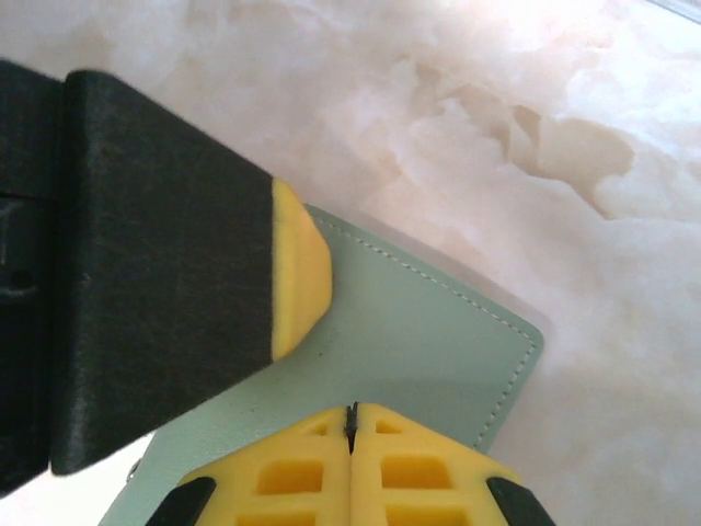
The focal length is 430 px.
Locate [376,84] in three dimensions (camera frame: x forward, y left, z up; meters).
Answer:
(0.148, -0.009, 0.063)

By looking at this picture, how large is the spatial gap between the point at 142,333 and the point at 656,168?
14.8 cm

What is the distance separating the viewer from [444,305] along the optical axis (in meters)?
0.11

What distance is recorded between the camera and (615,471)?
113 millimetres

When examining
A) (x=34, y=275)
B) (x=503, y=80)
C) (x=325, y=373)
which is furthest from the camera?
(x=503, y=80)

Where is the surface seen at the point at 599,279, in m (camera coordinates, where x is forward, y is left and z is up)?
(0.125, -0.073, -0.004)

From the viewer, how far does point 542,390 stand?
0.393 ft

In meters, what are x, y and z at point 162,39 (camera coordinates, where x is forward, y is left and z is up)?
(0.162, 0.072, 0.087)

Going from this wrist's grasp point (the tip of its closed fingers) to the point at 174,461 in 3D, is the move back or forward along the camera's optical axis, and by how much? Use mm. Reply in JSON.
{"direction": "forward", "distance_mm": 25}

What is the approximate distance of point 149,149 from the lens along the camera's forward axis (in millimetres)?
66

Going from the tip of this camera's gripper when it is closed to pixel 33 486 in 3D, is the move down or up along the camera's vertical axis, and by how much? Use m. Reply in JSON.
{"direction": "down", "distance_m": 0.030}

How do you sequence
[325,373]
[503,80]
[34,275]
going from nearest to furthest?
[34,275] < [325,373] < [503,80]

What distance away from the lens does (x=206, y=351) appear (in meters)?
0.07

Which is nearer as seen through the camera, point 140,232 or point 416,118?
point 140,232

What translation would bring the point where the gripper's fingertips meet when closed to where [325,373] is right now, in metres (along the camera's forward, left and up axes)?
(0.022, 0.007, 0.007)

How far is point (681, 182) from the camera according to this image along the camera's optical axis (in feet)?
0.42

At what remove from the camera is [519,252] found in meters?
0.13

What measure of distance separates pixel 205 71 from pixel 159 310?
122 millimetres

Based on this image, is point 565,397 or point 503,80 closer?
point 565,397

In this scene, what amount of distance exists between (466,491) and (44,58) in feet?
0.68

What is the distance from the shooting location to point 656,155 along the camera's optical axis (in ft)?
0.43

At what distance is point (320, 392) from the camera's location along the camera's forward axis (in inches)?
4.51

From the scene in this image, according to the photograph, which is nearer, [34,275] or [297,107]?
[34,275]

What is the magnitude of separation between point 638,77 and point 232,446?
169mm

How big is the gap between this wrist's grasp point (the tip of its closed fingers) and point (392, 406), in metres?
0.02

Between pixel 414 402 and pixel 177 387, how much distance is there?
0.06 m

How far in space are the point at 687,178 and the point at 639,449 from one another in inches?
3.21
